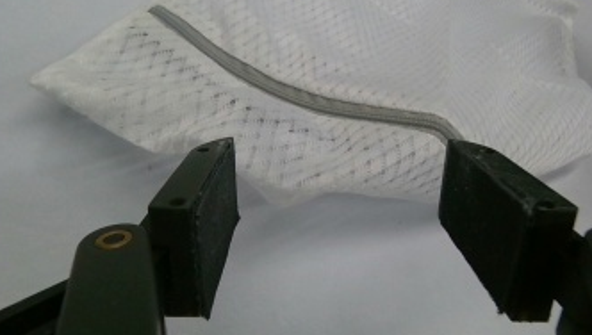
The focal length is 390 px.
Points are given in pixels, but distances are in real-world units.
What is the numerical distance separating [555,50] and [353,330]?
32.4cm

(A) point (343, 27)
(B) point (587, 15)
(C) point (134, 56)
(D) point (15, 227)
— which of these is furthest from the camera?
(B) point (587, 15)

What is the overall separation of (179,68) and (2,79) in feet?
0.222

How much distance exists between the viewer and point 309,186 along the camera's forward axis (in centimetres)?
16.1

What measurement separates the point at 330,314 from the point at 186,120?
0.328ft

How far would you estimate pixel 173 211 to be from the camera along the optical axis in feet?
0.233

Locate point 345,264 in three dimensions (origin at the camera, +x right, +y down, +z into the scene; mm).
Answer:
(22, 43, 172)

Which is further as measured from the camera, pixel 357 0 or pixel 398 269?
pixel 357 0

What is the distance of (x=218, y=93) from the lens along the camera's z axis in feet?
0.563

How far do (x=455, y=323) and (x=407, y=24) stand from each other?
0.200m

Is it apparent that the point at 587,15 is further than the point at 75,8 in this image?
Yes

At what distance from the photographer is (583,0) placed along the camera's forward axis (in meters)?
0.440

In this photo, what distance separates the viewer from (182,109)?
6.40 inches

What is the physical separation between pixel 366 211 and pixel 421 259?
0.036 m

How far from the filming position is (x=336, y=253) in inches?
6.79

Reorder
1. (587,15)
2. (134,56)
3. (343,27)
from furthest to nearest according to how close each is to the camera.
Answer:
1. (587,15)
2. (343,27)
3. (134,56)

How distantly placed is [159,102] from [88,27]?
0.057m

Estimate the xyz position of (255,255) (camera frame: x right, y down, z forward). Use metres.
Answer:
(-0.016, 0.036, 0.158)

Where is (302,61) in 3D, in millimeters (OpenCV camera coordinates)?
(4, -59, 213)

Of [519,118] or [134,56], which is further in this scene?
[519,118]

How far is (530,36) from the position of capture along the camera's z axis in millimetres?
338

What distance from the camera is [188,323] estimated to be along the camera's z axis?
138mm

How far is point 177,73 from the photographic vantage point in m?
0.172
